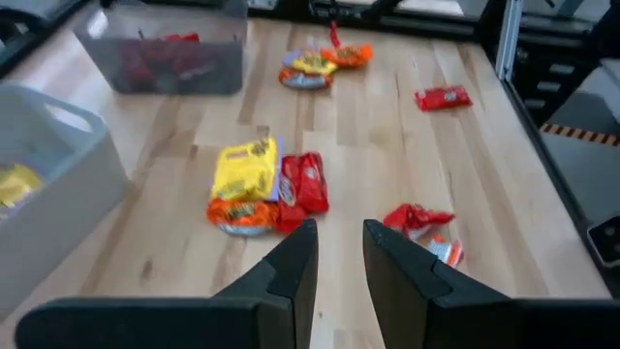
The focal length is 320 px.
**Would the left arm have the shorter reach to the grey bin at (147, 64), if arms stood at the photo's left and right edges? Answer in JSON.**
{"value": "yes"}

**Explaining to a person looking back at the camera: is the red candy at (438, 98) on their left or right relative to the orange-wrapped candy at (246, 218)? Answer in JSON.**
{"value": "left"}

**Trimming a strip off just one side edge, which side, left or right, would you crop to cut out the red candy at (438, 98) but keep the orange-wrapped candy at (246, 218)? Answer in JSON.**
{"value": "right"}

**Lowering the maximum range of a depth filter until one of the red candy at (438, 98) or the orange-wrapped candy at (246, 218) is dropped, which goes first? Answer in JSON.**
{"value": "the red candy"}

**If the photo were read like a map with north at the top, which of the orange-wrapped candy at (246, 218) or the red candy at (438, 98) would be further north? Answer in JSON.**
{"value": "the red candy"}

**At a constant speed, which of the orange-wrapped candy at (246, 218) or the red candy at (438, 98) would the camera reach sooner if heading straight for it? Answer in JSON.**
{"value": "the orange-wrapped candy"}

